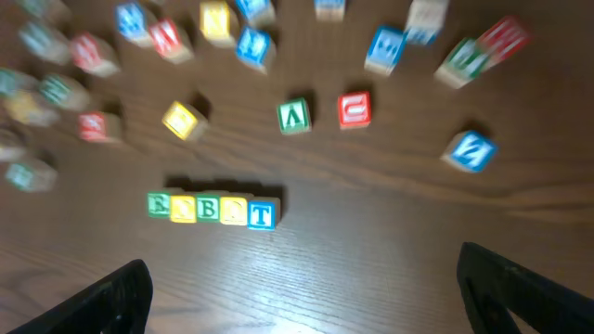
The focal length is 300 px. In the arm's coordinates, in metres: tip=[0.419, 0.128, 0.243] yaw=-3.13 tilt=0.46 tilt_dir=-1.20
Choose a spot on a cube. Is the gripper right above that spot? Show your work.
Cube: pixel (471, 149)
Going straight down, the gripper lands at: (333, 196)
Gap right in the picture ~ 0.132 m
Gap up in the picture ~ 0.050 m
Picture right, in the arm's axes = (cos(yaw), sin(yaw)) = (cos(-3.13), sin(-3.13)) = (-1.000, -0.012)
Picture up, in the arm's axes = (-sin(yaw), cos(yaw)) = (0.012, -1.000)
Move = gap right * picture right + gap up * picture up = 0.132 * (-1.000, -0.012) + 0.050 * (0.012, -1.000) = (-0.131, -0.052) m
New position = tip + move = (0.419, 0.128) + (-0.131, -0.052) = (0.288, 0.076) m
Length of the move = sqrt((-0.131)**2 + (-0.052)**2) = 0.141 m
Lined up (within 0.02 m)? 0.141 >= 0.02, so no
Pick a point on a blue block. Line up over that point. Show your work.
Blue block: pixel (263, 209)
Going straight down, the gripper lands at: (333, 196)
Gap right in the picture ~ -0.072 m
Gap up in the picture ~ -0.011 m
Picture right, in the arm's axes = (cos(yaw), sin(yaw)) = (cos(-3.13), sin(-3.13)) = (-1.000, -0.012)
Picture up, in the arm's axes = (-sin(yaw), cos(yaw)) = (0.012, -1.000)
Move = gap right * picture right + gap up * picture up = -0.072 * (-1.000, -0.012) + (-0.011) * (0.012, -1.000) = (0.072, 0.012) m
New position = tip + move = (0.419, 0.128) + (0.072, 0.012) = (0.491, 0.140) m
Length of the move = sqrt(0.072**2 + 0.012**2) = 0.073 m
Already lined up (within 0.02 m)? 0.073 >= 0.02, so no
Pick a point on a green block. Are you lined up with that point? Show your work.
Green block: pixel (293, 112)
Going straight down, the gripper lands at: (333, 196)
Gap right in the picture ~ -0.038 m
Gap up in the picture ~ 0.089 m
Picture right, in the arm's axes = (cos(yaw), sin(yaw)) = (cos(-3.13), sin(-3.13)) = (-1.000, -0.012)
Picture up, in the arm's axes = (-sin(yaw), cos(yaw)) = (0.012, -1.000)
Move = gap right * picture right + gap up * picture up = -0.038 * (-1.000, -0.012) + 0.089 * (0.012, -1.000) = (0.039, -0.089) m
New position = tip + move = (0.419, 0.128) + (0.039, -0.089) = (0.458, 0.039) m
Length of the move = sqrt(0.039**2 + (-0.089)**2) = 0.097 m
Lined up (within 0.02 m)? 0.097 >= 0.02, so no
